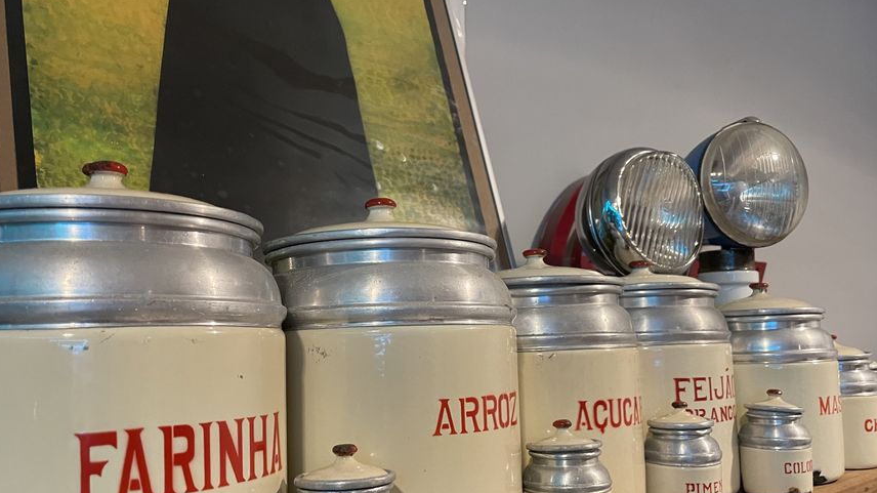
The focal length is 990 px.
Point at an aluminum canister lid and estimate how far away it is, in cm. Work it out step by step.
Pixel: (681, 440)
Edge pixels: (649, 433), (721, 449)
Size in the image = √((721 - 649)² + (449 - 433)²) = 74 px
True size ≈ 6.0 cm
Distance from the camera = focal length · true size / size in the image = 990 · 6.0 / 74 = 80.3 cm
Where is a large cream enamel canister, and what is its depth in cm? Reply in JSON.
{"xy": [410, 382], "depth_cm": 61.0}
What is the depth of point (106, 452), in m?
0.51
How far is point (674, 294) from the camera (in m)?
0.85
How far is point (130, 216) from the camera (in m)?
0.54
